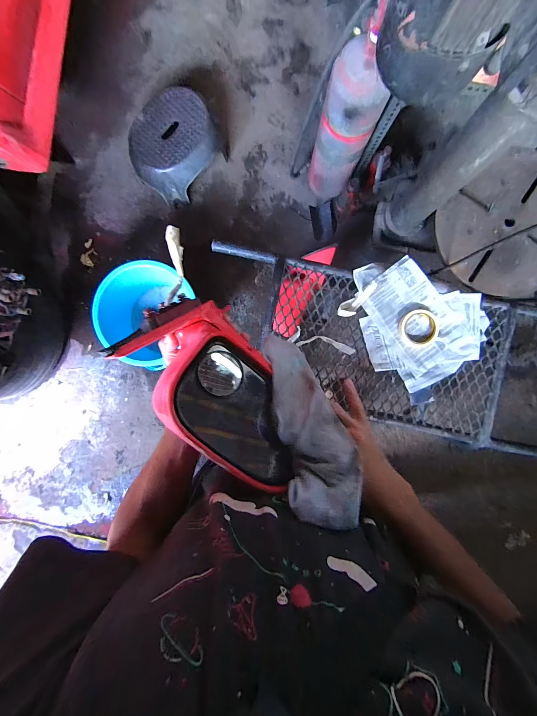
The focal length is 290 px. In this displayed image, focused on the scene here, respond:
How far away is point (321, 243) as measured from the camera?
132.5 cm

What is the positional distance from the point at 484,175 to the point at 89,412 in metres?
1.750

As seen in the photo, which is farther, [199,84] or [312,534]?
[199,84]

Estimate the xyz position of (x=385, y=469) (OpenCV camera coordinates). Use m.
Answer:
(0.125, 0.119, 0.309)

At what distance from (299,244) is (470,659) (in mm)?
1289

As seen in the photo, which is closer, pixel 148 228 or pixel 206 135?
pixel 206 135

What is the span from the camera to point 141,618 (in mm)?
187

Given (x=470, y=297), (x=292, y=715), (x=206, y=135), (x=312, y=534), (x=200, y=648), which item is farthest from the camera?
(x=206, y=135)

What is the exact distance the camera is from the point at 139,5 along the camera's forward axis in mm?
1369

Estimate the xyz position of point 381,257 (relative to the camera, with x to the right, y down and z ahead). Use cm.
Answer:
(44.3, -39.6, 113.6)

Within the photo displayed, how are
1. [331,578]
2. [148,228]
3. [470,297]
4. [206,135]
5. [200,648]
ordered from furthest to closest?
[148,228], [206,135], [470,297], [331,578], [200,648]

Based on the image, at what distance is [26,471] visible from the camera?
1409mm

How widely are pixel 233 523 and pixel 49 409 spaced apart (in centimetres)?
151.1

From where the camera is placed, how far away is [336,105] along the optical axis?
822 millimetres

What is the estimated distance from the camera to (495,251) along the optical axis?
80.2cm

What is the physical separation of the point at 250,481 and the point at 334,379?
0.556 metres

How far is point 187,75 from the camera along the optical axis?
4.491 feet

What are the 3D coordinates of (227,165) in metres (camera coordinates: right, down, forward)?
(-0.186, -0.881, 1.324)

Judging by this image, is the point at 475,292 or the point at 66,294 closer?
the point at 475,292

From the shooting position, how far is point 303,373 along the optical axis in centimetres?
35.1

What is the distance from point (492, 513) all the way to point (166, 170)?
81.45 inches

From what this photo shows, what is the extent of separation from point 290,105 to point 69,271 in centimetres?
128.9

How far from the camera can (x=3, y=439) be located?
4.632 ft
